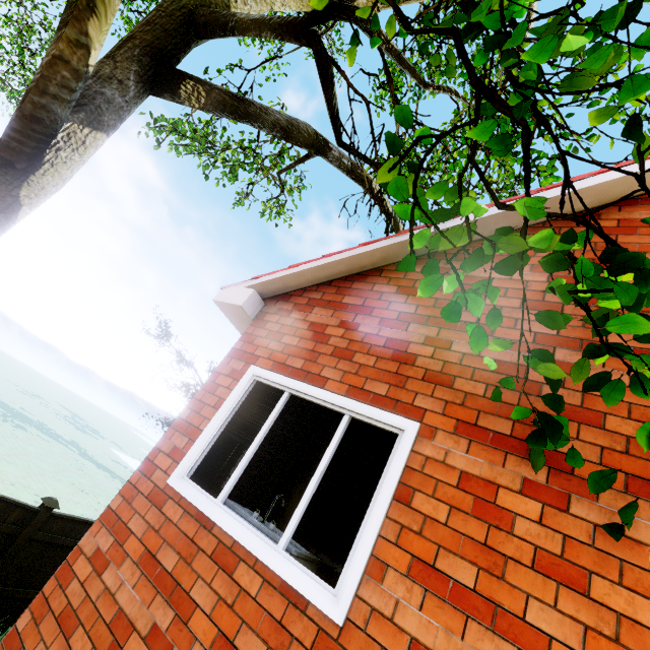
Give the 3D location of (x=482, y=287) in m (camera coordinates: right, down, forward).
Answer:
(1.01, -0.24, 2.08)

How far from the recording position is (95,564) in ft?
9.32

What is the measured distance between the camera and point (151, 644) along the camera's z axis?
2.29 m

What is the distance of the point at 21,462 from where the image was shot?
16.5 m

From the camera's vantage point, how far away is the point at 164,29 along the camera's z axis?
3561 mm

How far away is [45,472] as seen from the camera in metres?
17.1

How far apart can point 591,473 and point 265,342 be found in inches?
124

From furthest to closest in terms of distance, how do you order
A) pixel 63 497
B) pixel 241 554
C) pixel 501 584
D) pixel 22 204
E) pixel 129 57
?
pixel 63 497 → pixel 129 57 → pixel 22 204 → pixel 241 554 → pixel 501 584

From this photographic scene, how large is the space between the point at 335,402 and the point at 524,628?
6.08 feet

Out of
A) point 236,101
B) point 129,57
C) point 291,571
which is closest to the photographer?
point 291,571

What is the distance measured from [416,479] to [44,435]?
3177 cm

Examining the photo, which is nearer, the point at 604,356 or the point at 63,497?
the point at 604,356

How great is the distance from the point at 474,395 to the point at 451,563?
1.19 metres

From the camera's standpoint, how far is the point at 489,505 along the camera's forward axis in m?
2.14

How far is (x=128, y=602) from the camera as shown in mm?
2535

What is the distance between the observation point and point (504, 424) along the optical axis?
2.43 metres

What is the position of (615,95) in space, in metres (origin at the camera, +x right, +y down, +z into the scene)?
(4.50, -3.55, 5.03)

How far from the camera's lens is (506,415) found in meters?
2.46

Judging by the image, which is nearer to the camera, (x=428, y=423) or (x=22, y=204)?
(x=428, y=423)

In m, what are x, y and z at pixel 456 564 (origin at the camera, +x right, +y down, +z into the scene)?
(0.81, 1.48, 2.01)

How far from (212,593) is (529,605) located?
6.80ft

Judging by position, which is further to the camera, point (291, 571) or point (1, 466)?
point (1, 466)

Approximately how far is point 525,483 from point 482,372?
0.89 metres
